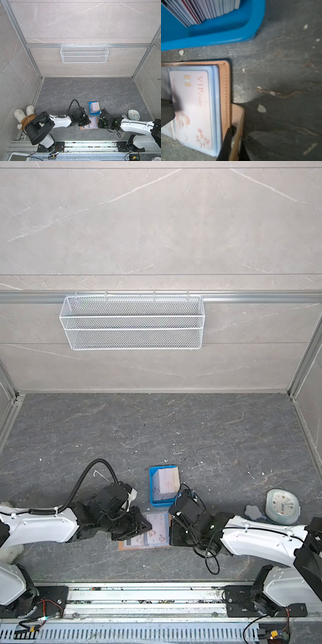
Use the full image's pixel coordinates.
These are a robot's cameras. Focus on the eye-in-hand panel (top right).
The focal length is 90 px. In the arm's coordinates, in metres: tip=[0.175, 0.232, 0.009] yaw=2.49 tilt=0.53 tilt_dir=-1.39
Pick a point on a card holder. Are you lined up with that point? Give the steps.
Card holder: at (225, 89)
Where the gripper would land: (235, 130)
Error right in the picture: about -0.009 m
Error up in the picture: about 0.043 m
Picture right, in the arm's axes = (cos(yaw), sin(yaw)) = (cos(2.49), sin(2.49)) = (-0.795, 0.606)
Picture up, in the arm's axes = (-sin(yaw), cos(yaw)) = (-0.606, -0.795)
Move = error right * picture right + error up * picture up = -0.009 * (-0.795, 0.606) + 0.043 * (-0.606, -0.795) = (-0.019, -0.040) m
Target = tip + move = (0.175, 0.232) + (-0.019, -0.040) = (0.156, 0.192) m
Length of the move = sqrt((-0.019)^2 + (-0.040)^2) = 0.044 m
Lined up (within 0.02 m)? 0.044 >= 0.02, so no
